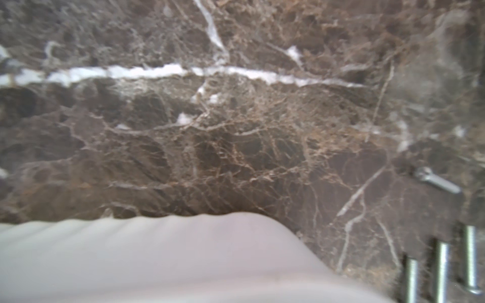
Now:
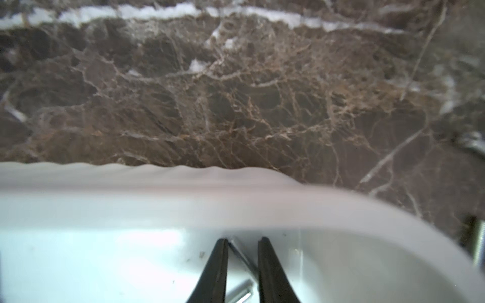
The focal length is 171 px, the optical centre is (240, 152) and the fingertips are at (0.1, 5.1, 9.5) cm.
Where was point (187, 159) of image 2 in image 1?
[175, 205]
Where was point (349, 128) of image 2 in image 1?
[324, 168]
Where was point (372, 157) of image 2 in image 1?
[345, 193]
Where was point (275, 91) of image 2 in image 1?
[257, 138]
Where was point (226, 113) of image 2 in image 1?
[213, 160]
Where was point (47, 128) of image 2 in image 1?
[31, 183]
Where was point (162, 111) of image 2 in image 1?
[150, 161]
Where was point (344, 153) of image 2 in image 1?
[321, 191]
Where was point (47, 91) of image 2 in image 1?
[32, 147]
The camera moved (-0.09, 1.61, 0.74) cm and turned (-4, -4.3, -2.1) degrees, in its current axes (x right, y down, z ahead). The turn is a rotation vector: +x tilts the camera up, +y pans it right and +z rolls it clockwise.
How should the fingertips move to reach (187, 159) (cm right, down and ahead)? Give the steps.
Same point in image 1: (175, 205)
Lens distortion: small, but non-square pixels can throw off triangulation
Estimated depth ≈ 9.2 cm
Right of the camera = (x - centre x) · depth / focal length = (187 - 240) · 9.2 / 171 = -2.9 cm
Down from the camera = (y - centre y) · depth / focal length = (159 - 152) · 9.2 / 171 = 0.4 cm
Offset = (right, down, depth) - fingertips = (-2.9, 0.4, 9.2) - (0.1, 5.1, 9.5) = (-3.0, -4.7, -0.3) cm
Would the fingertips close on that exact spot? no
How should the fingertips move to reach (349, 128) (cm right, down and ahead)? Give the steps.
Same point in image 1: (324, 168)
Lens distortion: small, but non-square pixels can throw off triangulation
Estimated depth ≈ 9.4 cm
Right of the camera = (x - centre x) · depth / focal length = (349 - 240) · 9.4 / 171 = 6.0 cm
Down from the camera = (y - centre y) · depth / focal length = (128 - 152) · 9.4 / 171 = -1.3 cm
Offset = (right, down, depth) - fingertips = (6.0, -1.3, 9.4) - (0.1, 5.1, 9.5) = (5.9, -6.4, -0.1) cm
Would the fingertips close on that exact spot? no
